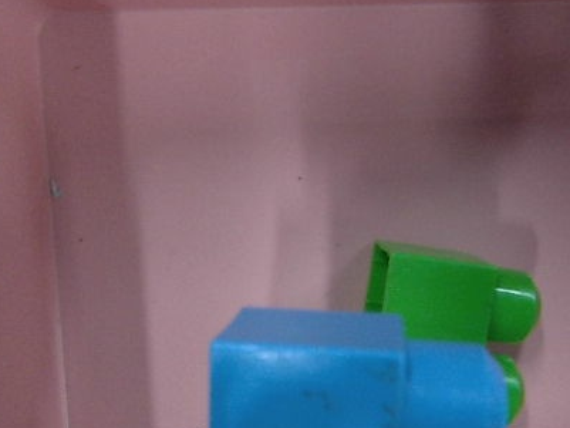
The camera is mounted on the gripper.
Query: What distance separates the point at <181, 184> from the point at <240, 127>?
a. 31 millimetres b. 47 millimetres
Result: a. 31 millimetres
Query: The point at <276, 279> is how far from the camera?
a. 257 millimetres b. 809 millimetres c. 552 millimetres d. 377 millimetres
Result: a. 257 millimetres
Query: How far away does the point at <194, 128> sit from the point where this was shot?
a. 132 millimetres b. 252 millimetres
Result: b. 252 millimetres
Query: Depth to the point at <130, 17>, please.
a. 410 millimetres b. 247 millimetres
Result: b. 247 millimetres
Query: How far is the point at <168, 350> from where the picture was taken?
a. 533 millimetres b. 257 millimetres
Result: b. 257 millimetres
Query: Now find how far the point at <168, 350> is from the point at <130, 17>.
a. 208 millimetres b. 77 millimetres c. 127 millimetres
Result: c. 127 millimetres
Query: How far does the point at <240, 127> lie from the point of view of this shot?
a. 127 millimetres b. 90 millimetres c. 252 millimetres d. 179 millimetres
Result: c. 252 millimetres
